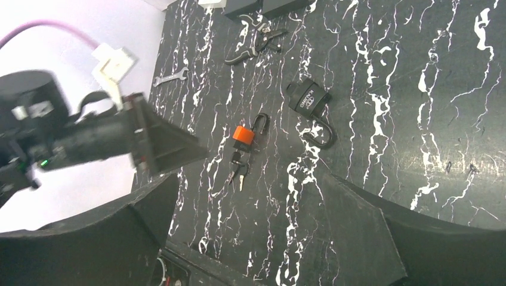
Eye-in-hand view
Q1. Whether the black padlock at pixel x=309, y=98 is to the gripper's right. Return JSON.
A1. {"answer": true}

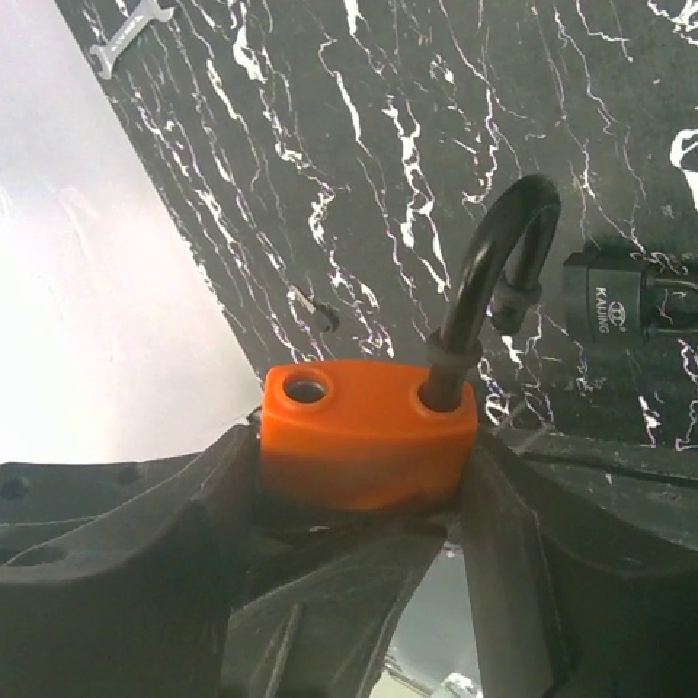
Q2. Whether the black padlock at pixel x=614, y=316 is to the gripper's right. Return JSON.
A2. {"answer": true}

